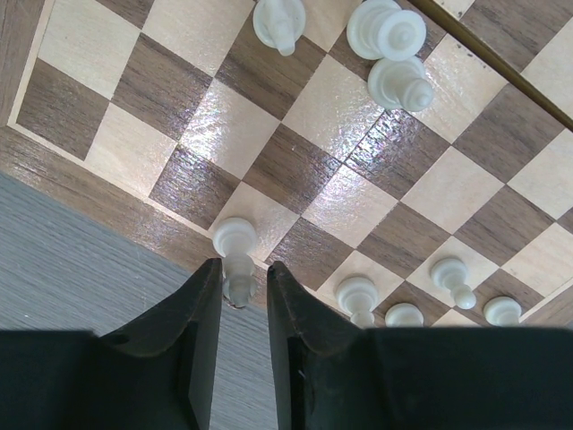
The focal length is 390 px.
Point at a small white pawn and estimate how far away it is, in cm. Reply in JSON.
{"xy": [448, 270], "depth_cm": 17.3}
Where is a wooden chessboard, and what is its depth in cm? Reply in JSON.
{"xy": [176, 129], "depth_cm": 15.6}
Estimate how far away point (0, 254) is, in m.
0.224
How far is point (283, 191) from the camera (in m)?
0.166
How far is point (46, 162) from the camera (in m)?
0.166
